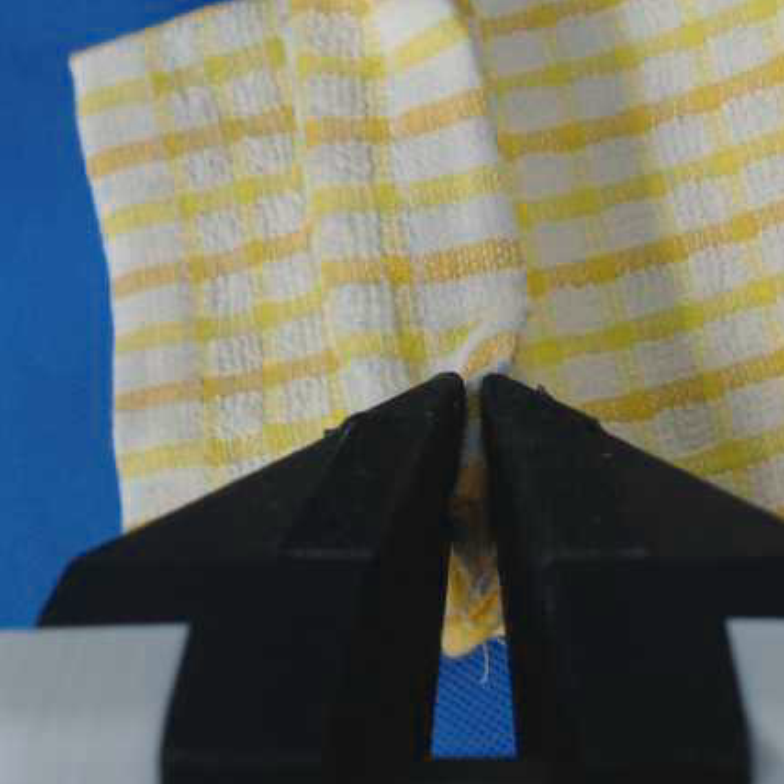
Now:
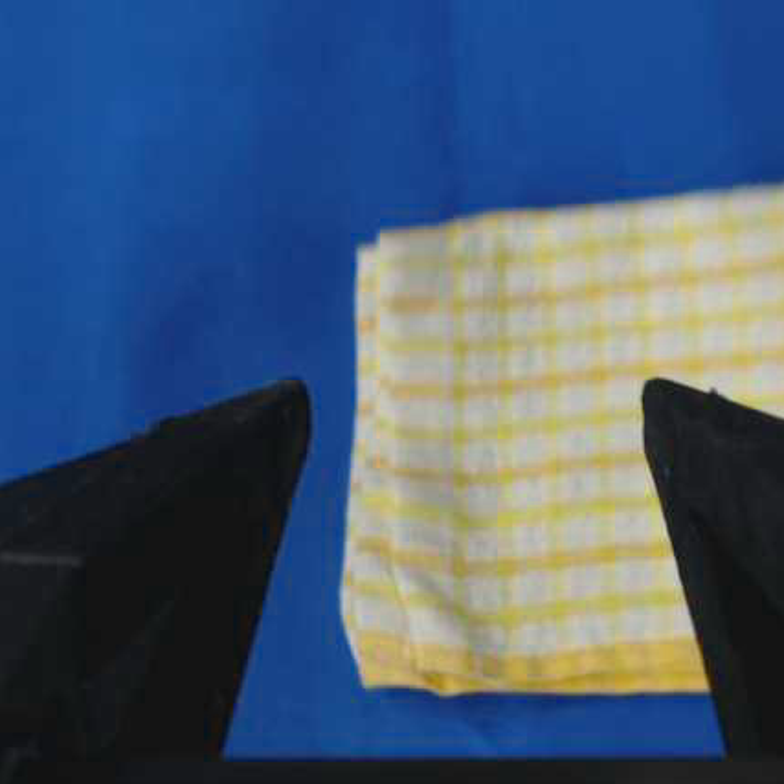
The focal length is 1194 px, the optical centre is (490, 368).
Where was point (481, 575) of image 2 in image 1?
hidden
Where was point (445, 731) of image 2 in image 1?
hidden
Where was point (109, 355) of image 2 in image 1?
out of view
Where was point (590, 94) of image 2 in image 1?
out of view
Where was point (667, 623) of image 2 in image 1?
hidden
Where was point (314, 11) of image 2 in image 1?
out of view
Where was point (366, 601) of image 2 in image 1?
hidden
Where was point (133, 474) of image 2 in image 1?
on the gripper
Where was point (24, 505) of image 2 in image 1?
on the gripper
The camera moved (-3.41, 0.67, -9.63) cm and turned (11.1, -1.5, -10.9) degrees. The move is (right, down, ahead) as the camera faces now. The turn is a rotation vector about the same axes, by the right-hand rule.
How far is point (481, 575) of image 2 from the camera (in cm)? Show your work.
Match in image 1: hidden, so can't triangulate
Depth by eye ≈ 30.8 cm
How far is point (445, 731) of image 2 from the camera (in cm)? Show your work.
Match in image 1: hidden, so can't triangulate
Depth by eye ≈ 30.3 cm
